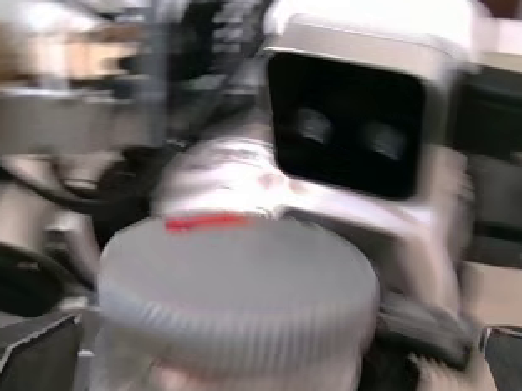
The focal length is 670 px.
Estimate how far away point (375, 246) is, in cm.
16.1
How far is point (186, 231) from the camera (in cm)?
14.3
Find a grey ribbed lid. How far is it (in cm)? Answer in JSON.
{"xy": [240, 294], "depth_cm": 10.7}
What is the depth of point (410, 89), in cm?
13.5
